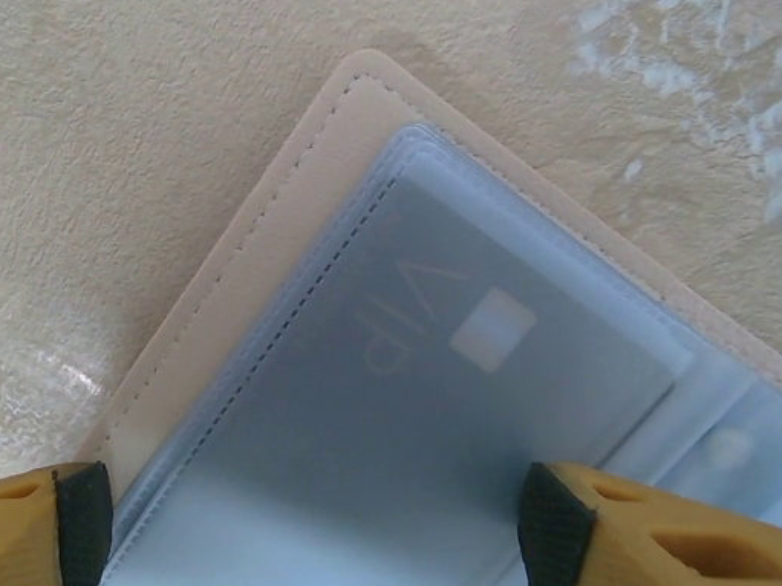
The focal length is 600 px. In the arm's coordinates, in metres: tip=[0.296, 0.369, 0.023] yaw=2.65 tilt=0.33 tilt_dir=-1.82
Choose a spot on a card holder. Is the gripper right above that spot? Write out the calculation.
Card holder: at (245, 277)
Spot straight below the gripper: (318, 469)
Gap right in the image ≈ -0.012 m
Gap up in the image ≈ 0.032 m
Image right, in the arm's axes = (cos(yaw), sin(yaw)) = (cos(2.65), sin(2.65)) = (-0.882, 0.472)
Image up, in the arm's axes = (-sin(yaw), cos(yaw)) = (-0.472, -0.882)
Move = gap right × image right + gap up × image up = -0.012 × (-0.882, 0.472) + 0.032 × (-0.472, -0.882) = (-0.005, -0.034) m
Goal = tip + move = (0.296, 0.369) + (-0.005, -0.034) = (0.291, 0.335) m
Length of the move = √((-0.005)² + (-0.034)²) = 0.034 m
Lined up (within 0.02 m)? 0.034 ≥ 0.02, so no
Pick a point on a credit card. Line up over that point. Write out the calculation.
Credit card: at (467, 369)
Spot straight below the gripper: (318, 469)
Gap right in the image ≈ 0.023 m
Gap up in the image ≈ 0.018 m
Image right, in the arm's axes = (cos(yaw), sin(yaw)) = (cos(2.65), sin(2.65)) = (-0.882, 0.472)
Image up, in the arm's axes = (-sin(yaw), cos(yaw)) = (-0.472, -0.882)
Move = gap right × image right + gap up × image up = 0.023 × (-0.882, 0.472) + 0.018 × (-0.472, -0.882) = (-0.029, -0.005) m
Goal = tip + move = (0.296, 0.369) + (-0.029, -0.005) = (0.267, 0.364) m
Length of the move = √((-0.029)² + (-0.005)²) = 0.029 m
Lined up before the move (within 0.02 m)? 0.029 ≥ 0.02, so no
